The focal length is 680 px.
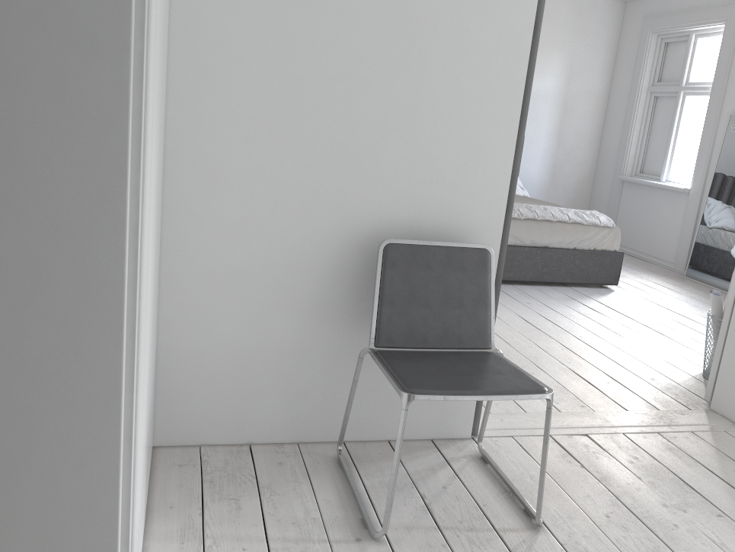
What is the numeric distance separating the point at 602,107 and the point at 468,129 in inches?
246

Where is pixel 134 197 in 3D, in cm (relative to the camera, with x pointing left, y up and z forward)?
(40, 14, 116)

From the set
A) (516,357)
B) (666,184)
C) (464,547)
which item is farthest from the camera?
(666,184)

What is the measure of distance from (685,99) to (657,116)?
488 millimetres

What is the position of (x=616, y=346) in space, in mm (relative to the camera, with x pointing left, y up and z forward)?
(-1497, -423, 4052)

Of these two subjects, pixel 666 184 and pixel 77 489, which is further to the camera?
pixel 666 184

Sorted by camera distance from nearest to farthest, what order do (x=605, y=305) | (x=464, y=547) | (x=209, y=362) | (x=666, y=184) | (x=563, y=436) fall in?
1. (x=464, y=547)
2. (x=209, y=362)
3. (x=563, y=436)
4. (x=605, y=305)
5. (x=666, y=184)

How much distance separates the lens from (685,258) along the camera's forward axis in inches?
258

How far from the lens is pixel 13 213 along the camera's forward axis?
3.63 ft

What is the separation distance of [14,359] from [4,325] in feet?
0.21

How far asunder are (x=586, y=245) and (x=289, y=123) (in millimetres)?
3821

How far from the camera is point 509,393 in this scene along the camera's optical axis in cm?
195

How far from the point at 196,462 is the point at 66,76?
153 cm

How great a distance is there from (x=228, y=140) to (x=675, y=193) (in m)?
5.84

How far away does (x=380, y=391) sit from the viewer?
2.52 meters

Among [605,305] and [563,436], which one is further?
[605,305]

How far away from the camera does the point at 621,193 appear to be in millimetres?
7612

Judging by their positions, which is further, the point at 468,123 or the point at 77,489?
the point at 468,123

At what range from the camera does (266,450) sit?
2.40 meters

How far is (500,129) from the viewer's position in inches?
93.3

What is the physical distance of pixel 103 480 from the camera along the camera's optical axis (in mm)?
1260

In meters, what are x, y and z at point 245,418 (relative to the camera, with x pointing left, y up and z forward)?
(0.43, -0.51, 2.41)

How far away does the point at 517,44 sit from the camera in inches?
90.9
